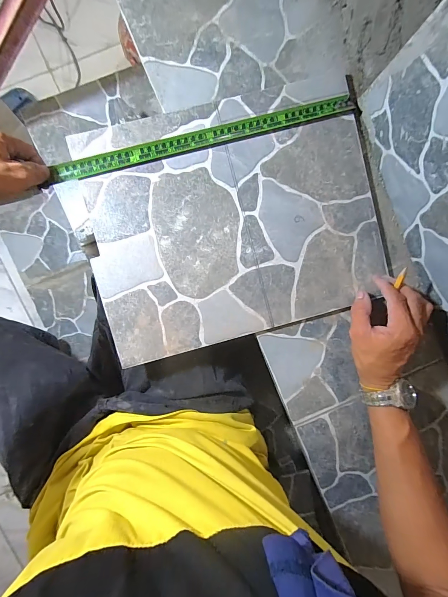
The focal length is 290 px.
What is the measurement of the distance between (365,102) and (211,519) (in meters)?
0.52

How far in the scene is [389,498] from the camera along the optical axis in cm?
35.8

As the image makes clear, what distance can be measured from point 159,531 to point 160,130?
44.2 cm

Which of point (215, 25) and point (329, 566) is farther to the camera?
point (215, 25)

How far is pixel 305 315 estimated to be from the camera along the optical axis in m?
0.41

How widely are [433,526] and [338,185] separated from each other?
428 mm

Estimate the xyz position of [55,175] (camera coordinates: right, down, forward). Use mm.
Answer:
(-221, -161, 378)

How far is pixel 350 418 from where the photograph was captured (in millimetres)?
436

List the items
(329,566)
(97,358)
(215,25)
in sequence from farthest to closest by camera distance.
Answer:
(97,358) > (215,25) > (329,566)

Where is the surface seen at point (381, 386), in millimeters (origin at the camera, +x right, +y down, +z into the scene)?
(209, 116, 382)

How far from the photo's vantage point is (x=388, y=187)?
0.41m

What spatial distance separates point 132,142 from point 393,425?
50.0cm

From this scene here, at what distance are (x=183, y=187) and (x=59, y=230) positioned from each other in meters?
0.48

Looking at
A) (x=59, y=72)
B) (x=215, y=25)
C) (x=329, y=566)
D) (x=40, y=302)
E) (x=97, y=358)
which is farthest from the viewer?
(x=59, y=72)

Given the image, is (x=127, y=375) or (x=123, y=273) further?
(x=127, y=375)

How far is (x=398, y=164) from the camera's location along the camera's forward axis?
379 mm

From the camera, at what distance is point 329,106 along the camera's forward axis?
15.45 inches

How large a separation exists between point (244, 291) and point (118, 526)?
285 mm

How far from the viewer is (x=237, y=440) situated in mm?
429

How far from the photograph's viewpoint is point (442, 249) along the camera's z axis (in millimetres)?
366

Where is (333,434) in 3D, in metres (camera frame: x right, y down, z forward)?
(0.165, 0.205, 0.435)

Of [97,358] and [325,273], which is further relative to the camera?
[97,358]

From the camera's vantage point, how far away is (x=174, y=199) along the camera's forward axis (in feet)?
1.28
